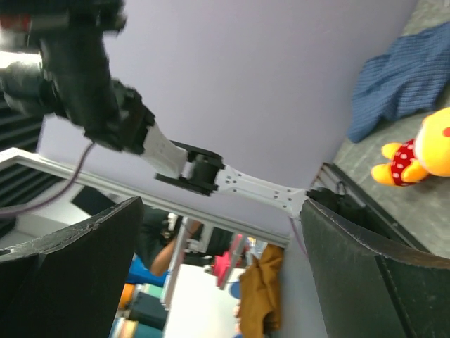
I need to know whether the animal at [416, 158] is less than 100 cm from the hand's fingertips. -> Yep
